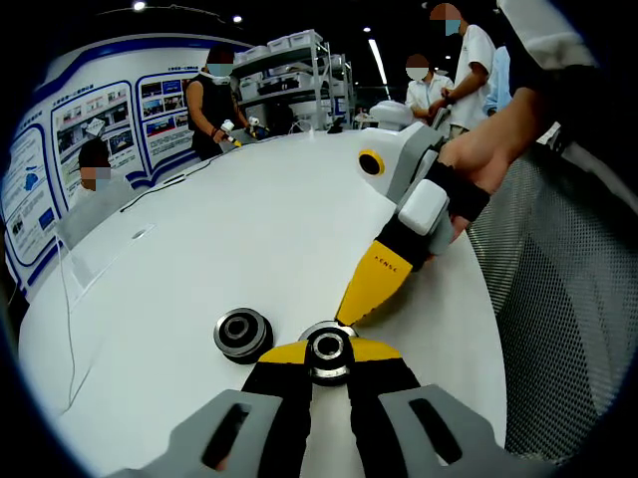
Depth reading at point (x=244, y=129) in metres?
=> 1.407
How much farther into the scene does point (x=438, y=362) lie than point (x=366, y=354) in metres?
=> 0.026
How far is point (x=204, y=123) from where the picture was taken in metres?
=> 1.021
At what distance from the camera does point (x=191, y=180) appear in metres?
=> 0.644
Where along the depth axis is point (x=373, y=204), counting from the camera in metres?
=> 0.322
